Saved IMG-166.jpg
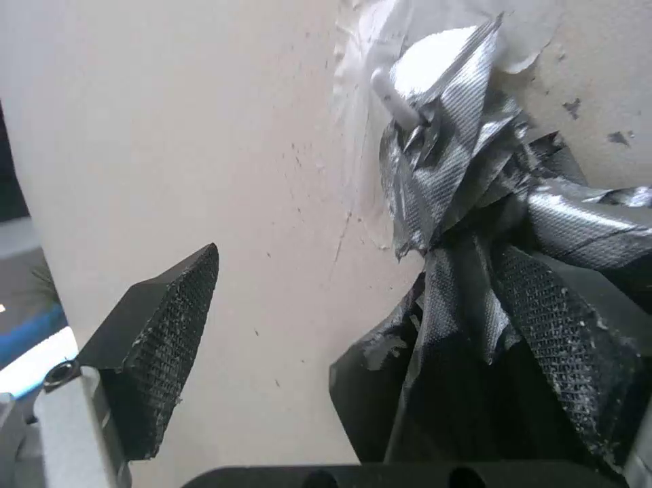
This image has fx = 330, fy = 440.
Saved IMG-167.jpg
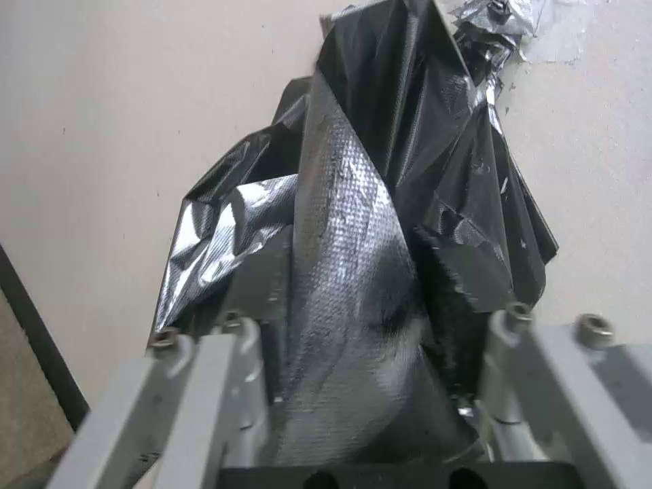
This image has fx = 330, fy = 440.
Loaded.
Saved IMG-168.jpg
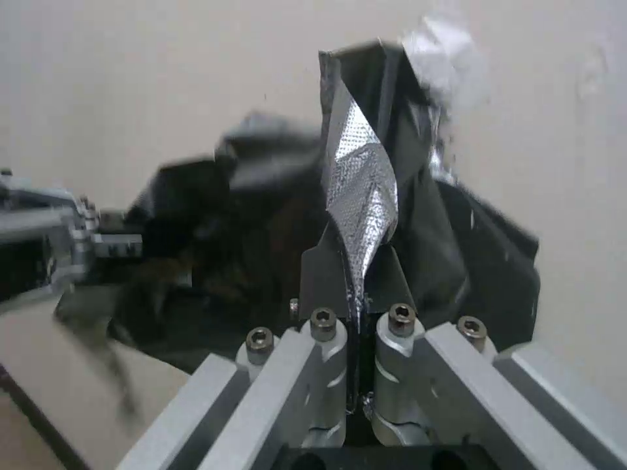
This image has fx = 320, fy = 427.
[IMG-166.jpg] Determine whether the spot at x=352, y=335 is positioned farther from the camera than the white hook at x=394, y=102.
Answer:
Yes
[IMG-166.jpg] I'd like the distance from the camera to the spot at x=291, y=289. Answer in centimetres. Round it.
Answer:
27 centimetres
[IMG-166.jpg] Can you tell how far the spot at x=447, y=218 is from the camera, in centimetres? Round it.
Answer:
12 centimetres
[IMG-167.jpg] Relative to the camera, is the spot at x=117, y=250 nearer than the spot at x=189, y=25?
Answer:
No
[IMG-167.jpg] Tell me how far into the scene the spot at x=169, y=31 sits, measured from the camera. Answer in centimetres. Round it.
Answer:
49 centimetres
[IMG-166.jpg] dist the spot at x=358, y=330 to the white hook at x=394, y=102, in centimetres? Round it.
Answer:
13 centimetres
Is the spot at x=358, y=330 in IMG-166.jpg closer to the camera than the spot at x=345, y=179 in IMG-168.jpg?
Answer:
No
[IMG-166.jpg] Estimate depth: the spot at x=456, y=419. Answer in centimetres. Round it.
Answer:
13 centimetres
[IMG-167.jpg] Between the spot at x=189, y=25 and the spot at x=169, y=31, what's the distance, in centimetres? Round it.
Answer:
4 centimetres
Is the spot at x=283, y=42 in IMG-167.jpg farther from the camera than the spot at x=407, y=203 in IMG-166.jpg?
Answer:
Yes
